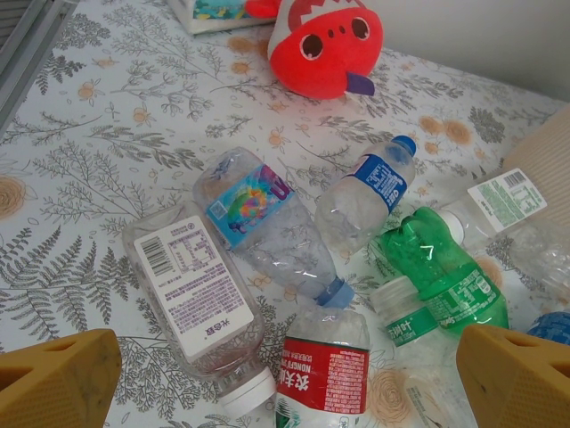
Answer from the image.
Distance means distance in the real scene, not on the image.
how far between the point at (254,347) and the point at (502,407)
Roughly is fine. 0.19 metres.
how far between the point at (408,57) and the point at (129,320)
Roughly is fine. 0.49 metres.
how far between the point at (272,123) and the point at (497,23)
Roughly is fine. 0.38 metres.
